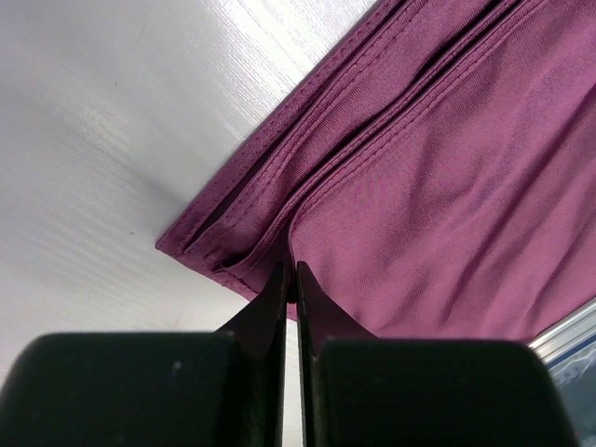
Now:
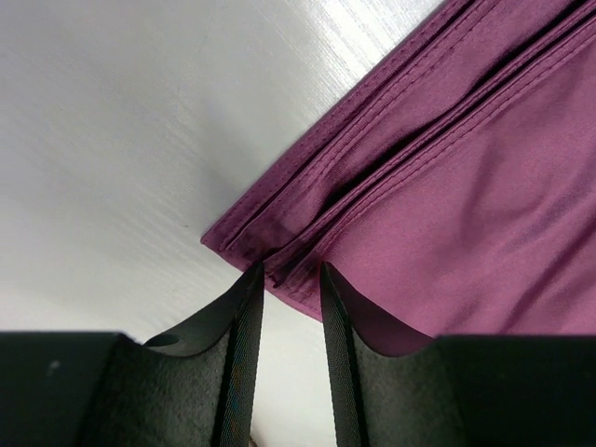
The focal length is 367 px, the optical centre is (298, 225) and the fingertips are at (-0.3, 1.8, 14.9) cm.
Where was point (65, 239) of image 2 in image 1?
out of view
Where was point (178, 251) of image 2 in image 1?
[124, 262]
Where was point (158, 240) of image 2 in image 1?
[101, 251]
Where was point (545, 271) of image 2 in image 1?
[481, 244]
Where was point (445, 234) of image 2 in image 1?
[395, 220]
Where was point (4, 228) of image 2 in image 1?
out of view
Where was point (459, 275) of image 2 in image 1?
[409, 257]
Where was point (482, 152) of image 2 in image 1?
[423, 141]
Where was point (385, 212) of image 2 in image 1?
[338, 203]
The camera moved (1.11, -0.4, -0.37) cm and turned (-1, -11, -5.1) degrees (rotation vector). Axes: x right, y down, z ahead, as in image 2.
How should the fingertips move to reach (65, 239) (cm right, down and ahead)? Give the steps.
In image 1: out of view, so can't triangulate
Depth ≈ 14.2 cm
Right of the camera = (x - centre x) × depth / focal length = (65 - 298) × 14.2 / 367 = -9.0 cm
Down from the camera = (y - centre y) × depth / focal length = (239 - 225) × 14.2 / 367 = 0.5 cm
Offset = (right, down, depth) - fingertips = (-9.0, 0.5, 14.2) - (-0.3, 1.8, 14.9) = (-8.7, -1.3, -0.7) cm
Would the fingertips close on that exact spot? no
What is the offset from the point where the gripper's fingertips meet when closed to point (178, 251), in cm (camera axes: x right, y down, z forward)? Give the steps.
In image 1: (124, 262)
Lens distortion: small
Corrected for the turn = (124, 262) rotated by (1, 11, 5.1) degrees = (202, 242)
Parallax in x = 202 - 178 = 24 px
Pixels from centre = 202 - 298 = -96 px
Depth = (focal length × move right - pixels from centre × move ahead) / parallax = (367 × 1.11 - (-96) × (-0.37)) / 24 = (407.37 - 35.52) / 24 = 371.85 / 24 = 15.5 cm
Right of the camera = (x - centre x) × depth / focal length = (178 - 298) × 15.5 / 367 = -5.1 cm
Down from the camera = (y - centre y) × depth / focal length = (251 - 225) × 15.5 / 367 = 1.1 cm
Offset = (right, down, depth) - fingertips = (-5.1, 1.1, 15.5) - (-0.3, 1.8, 14.9) = (-4.8, -0.7, 0.6) cm
Would the fingertips close on that exact spot? maybe
